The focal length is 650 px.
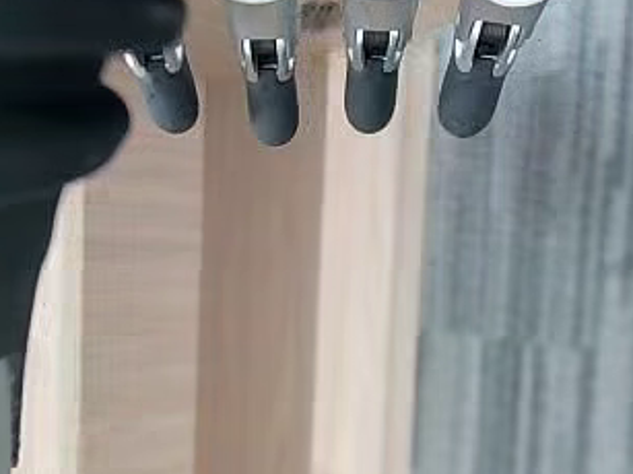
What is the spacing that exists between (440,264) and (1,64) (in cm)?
77.2

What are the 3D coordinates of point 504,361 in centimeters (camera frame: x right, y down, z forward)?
(20.5, 13.9, 74.1)

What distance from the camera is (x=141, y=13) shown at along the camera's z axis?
56mm

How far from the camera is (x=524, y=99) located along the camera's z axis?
74.9 cm

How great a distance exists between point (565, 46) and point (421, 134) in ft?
0.575

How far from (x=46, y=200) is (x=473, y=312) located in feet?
2.447

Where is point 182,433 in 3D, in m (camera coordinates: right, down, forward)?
(-0.192, 0.283, 0.905)

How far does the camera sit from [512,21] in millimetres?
148

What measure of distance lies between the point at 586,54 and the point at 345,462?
20.69 inches

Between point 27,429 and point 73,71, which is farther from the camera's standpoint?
point 27,429

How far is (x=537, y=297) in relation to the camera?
0.725 metres

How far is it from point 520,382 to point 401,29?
638mm

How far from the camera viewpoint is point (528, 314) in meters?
0.728

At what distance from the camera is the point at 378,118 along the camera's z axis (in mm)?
191

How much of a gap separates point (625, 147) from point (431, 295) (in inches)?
10.08

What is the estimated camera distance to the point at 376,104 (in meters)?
0.184

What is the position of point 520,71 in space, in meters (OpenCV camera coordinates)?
(0.221, -0.181, 0.753)

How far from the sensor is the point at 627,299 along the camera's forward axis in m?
0.670

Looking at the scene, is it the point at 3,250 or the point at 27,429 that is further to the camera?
the point at 27,429

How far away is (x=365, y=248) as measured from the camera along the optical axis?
2.602 ft
